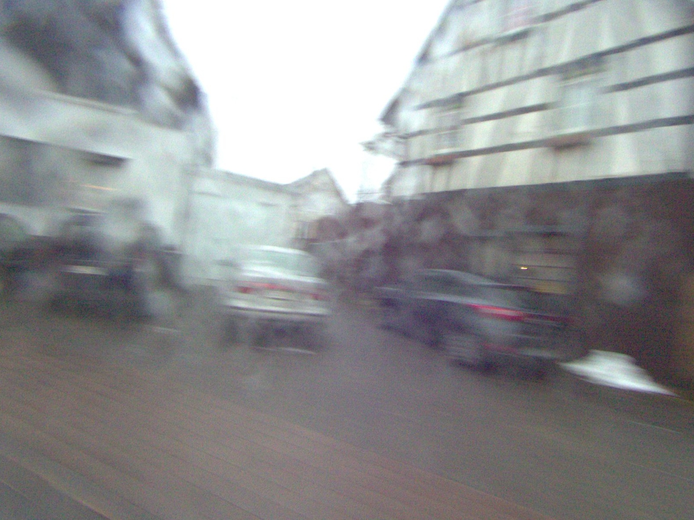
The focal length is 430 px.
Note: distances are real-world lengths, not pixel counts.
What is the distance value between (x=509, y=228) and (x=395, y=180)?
13.1ft

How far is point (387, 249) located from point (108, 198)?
7.49 m

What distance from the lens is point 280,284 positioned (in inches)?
257

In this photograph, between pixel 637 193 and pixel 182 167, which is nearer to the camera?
pixel 637 193

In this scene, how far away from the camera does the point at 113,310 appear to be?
7807 mm

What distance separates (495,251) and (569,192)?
6.71 ft

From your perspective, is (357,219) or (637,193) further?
(357,219)

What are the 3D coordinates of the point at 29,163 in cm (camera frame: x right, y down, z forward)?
(-760, -223, 1056)

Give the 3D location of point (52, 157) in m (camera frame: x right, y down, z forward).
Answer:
(-7.27, -2.42, 10.87)

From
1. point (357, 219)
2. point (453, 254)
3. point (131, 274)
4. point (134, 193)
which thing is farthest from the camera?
point (357, 219)

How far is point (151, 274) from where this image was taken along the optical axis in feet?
23.4

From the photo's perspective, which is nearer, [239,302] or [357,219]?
[239,302]

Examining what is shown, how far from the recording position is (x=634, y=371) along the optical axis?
6.91m

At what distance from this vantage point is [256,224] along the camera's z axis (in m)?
12.4

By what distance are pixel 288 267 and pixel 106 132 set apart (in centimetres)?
772

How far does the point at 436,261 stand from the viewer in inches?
420

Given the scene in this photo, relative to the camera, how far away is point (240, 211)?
12.3m

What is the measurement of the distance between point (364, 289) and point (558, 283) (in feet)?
19.8

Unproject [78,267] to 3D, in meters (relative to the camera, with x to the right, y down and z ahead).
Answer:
(-4.14, 0.12, 6.73)

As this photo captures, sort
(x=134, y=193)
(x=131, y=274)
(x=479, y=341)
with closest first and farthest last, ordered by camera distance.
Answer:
(x=479, y=341)
(x=131, y=274)
(x=134, y=193)

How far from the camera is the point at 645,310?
22.8ft

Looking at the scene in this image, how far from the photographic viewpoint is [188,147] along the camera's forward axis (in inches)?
464

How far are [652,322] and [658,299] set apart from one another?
38cm
